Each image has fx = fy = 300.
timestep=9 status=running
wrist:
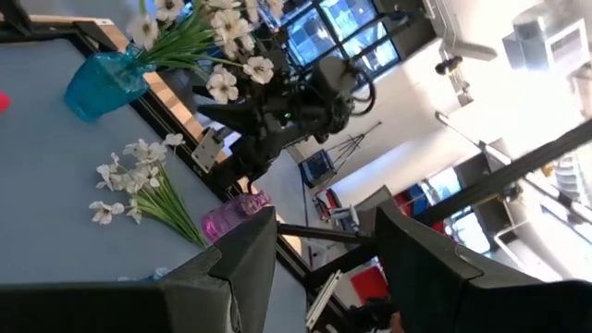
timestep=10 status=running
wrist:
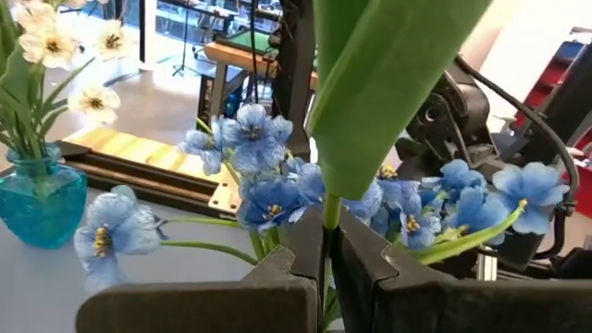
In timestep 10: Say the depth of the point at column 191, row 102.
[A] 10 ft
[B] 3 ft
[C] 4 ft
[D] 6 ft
[A]
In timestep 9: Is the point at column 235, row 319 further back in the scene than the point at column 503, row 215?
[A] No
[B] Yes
[A]
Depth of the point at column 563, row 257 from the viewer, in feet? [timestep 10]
2 ft
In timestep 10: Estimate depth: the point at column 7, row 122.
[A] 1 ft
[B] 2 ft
[A]
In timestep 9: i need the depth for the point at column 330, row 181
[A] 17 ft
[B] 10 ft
[A]
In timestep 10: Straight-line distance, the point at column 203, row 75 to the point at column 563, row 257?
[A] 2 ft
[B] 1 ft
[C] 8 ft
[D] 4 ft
[C]
